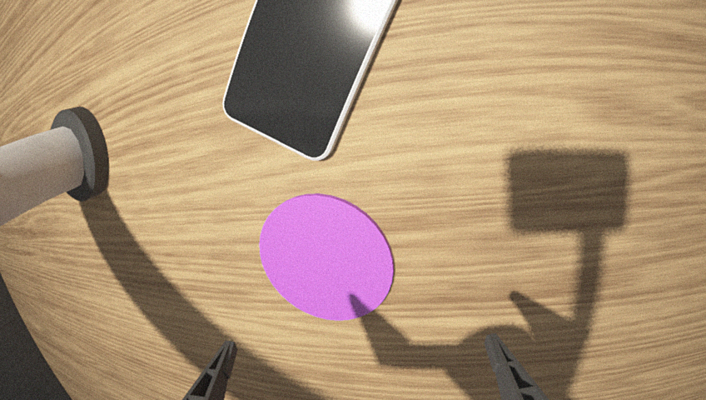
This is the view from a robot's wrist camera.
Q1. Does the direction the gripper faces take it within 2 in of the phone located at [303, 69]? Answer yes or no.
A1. No.

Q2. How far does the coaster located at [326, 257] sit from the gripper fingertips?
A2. Around 4.0 in, I'd say.

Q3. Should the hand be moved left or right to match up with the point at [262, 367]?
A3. My answer: left.

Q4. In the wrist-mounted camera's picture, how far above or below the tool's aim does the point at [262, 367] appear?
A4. Go 6.4 in down.

